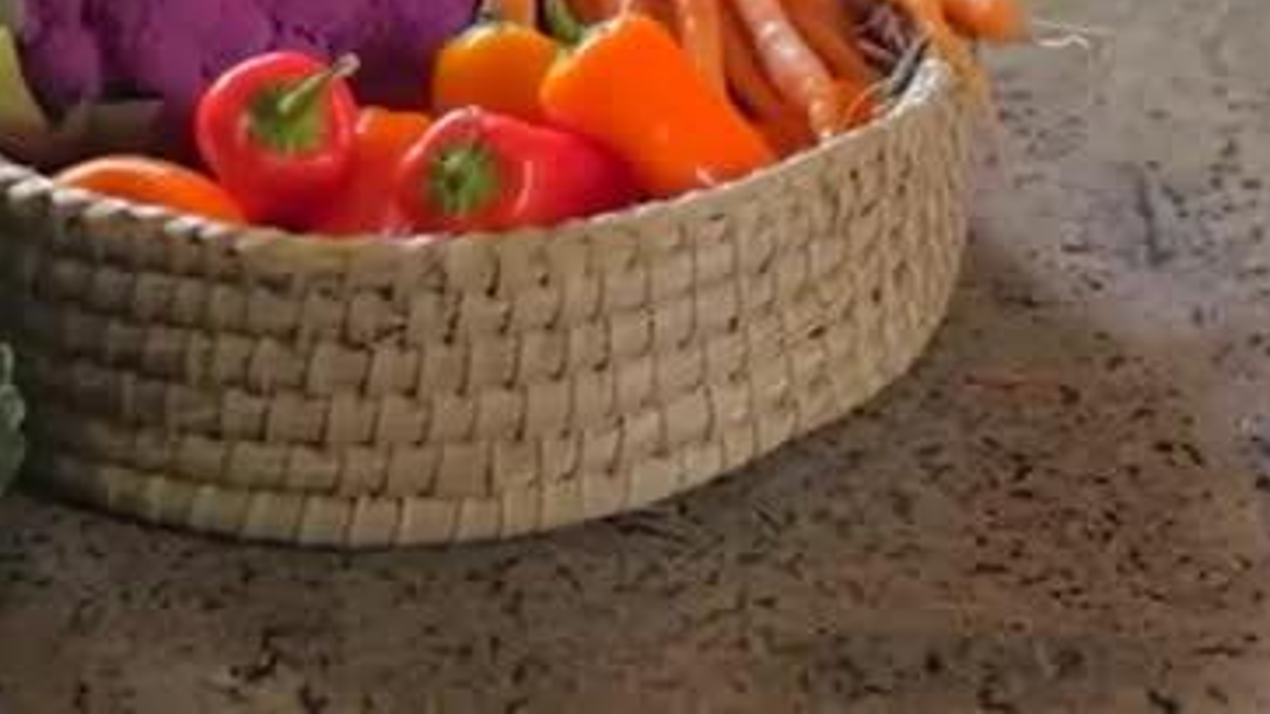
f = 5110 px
The distance from the camera to the point at (439, 187) comes out to 1.51 metres.
In the real scene, the orange bell pepper at (652, 110) and the wicker basket at (425, 330) are separated by 0.11 metres, point to point.
The estimated distance from the point at (1009, 369) to the point at (120, 470) is 0.30 metres.
